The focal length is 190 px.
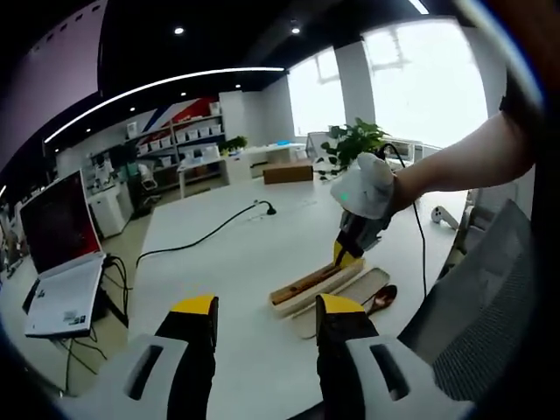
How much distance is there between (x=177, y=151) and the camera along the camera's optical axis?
4913mm

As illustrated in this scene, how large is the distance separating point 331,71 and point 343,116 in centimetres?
110.8

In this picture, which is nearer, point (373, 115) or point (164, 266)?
point (164, 266)

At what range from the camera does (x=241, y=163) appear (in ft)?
10.167

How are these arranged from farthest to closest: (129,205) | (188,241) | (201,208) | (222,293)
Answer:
(129,205) > (201,208) > (188,241) > (222,293)

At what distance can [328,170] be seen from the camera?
3.335 ft

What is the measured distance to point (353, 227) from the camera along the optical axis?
288 millimetres

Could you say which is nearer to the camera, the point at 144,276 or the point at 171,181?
the point at 144,276

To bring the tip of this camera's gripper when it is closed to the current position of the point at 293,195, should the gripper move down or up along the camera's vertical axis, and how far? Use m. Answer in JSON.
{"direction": "up", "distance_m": 0.133}

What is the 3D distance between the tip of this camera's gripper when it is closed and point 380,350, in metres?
0.088

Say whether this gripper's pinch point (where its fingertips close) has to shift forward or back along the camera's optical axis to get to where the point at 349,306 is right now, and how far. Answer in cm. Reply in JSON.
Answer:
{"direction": "back", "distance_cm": 3.7}

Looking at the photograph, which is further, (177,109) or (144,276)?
(177,109)

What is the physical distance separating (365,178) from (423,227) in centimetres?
50.7

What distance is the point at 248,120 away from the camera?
5820 mm

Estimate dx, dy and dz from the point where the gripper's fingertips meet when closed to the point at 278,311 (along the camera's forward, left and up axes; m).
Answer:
(0.192, -0.010, -0.138)

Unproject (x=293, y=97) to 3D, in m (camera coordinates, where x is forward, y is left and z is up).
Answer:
(4.412, -0.521, 3.193)

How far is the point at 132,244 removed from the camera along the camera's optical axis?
2303 mm

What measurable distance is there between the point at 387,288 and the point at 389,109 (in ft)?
10.047

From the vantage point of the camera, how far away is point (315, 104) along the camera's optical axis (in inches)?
149.52

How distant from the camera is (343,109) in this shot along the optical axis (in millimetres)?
3150

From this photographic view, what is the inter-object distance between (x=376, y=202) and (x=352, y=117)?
11.412ft

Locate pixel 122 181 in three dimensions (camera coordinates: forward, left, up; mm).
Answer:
(3211, 3595, 731)

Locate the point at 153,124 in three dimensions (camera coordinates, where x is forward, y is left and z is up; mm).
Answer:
(4529, 3907, 2834)

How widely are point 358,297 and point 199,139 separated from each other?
591.5 cm

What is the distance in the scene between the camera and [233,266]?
466 millimetres

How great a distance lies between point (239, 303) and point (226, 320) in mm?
51

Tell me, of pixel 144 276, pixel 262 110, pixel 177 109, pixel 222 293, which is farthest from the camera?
pixel 262 110
